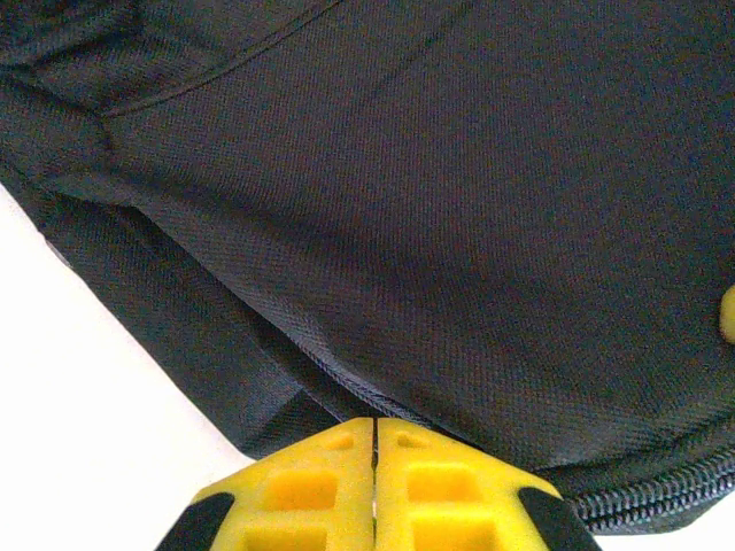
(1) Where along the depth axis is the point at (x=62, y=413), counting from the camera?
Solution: 5.7 in
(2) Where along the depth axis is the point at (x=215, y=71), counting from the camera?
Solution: 6.0 in
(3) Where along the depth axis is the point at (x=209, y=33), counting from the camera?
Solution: 6.0 in
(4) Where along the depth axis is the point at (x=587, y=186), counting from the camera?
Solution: 5.3 in
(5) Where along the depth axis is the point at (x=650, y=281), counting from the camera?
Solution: 4.8 in
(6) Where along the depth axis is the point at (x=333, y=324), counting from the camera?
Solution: 4.3 in
